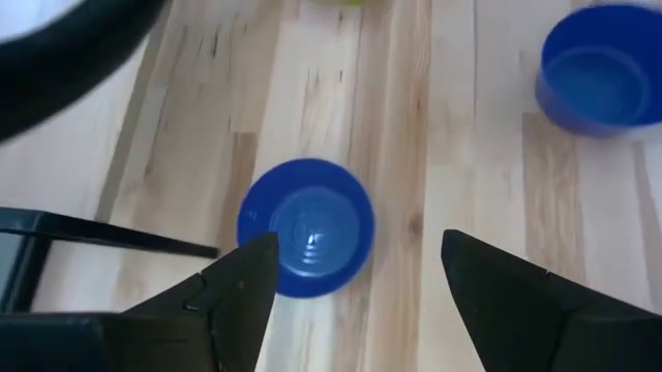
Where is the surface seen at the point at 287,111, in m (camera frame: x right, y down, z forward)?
(-0.051, -0.088, 0.373)

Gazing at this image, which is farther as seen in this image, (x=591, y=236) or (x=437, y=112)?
(x=437, y=112)

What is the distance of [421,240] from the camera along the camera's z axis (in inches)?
12.23

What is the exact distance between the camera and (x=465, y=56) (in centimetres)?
35.8

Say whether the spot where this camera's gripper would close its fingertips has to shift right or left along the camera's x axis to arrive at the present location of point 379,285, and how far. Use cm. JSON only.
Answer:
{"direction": "right", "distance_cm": 3.2}

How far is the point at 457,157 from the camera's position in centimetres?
32.8

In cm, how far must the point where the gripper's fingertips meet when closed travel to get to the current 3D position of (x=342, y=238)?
21.1

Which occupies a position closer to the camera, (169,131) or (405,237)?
(405,237)

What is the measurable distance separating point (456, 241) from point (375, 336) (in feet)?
0.738

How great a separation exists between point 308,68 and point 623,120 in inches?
12.48

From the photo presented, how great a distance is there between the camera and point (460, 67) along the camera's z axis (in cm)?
35.6

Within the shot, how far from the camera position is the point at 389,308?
0.297 meters

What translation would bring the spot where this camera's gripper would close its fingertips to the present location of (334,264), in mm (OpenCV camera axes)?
(-9, 50, 203)

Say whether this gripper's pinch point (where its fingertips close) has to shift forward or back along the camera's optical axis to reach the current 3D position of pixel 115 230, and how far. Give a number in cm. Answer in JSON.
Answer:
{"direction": "forward", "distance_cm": 11.2}

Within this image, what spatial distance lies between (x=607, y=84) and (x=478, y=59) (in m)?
0.123

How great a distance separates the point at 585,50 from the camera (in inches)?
12.97

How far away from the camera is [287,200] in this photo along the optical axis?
334 millimetres

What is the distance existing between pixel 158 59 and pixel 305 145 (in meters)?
0.239

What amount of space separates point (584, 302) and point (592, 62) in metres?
0.372

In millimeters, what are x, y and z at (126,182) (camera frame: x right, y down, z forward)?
(-237, -9, 381)

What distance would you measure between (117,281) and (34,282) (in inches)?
3.92

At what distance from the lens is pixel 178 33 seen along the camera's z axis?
0.433 meters

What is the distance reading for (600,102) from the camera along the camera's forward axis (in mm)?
319

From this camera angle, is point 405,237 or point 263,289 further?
point 405,237

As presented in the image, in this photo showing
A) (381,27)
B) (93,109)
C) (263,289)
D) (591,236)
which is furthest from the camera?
(381,27)

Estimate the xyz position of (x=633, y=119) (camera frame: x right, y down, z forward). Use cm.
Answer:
(27.7, -6.5, 30.6)

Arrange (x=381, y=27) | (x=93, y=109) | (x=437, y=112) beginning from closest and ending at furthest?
(x=93, y=109) < (x=437, y=112) < (x=381, y=27)
